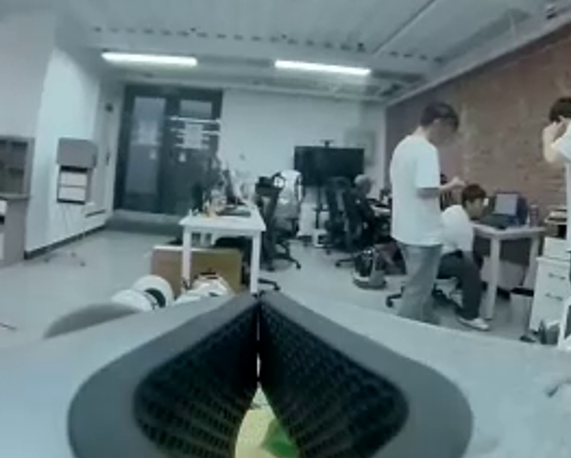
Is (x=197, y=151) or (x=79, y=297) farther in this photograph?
(x=197, y=151)

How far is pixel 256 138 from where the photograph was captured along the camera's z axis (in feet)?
17.193

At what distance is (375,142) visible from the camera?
18.248ft

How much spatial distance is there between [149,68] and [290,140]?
8.590 feet

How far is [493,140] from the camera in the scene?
11.052 feet

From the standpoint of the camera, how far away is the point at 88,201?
3310 millimetres

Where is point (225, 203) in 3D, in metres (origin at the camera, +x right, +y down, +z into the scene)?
(-0.621, -0.247, 3.418)

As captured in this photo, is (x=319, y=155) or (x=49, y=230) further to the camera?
(x=319, y=155)

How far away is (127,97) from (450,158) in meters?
5.129

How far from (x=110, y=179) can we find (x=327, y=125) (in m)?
3.874

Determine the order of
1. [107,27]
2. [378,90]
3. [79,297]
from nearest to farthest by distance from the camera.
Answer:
[79,297] → [107,27] → [378,90]

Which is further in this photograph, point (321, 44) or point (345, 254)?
point (345, 254)

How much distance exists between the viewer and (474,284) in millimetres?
2661

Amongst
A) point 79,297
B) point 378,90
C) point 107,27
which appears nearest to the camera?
point 79,297

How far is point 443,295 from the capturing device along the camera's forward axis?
3128 mm

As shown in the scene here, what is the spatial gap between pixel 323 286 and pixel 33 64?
4.070m

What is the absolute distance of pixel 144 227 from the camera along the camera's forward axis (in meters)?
5.370

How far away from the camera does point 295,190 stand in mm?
4340

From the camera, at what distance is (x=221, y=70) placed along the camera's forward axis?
4480 mm

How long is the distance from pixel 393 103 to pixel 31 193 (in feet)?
18.071

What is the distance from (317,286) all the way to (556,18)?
3.583m

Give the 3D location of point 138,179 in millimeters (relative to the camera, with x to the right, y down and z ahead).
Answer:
(-2460, -734, 5196)

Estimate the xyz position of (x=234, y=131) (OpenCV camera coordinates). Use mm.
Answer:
(-836, -1555, 5157)
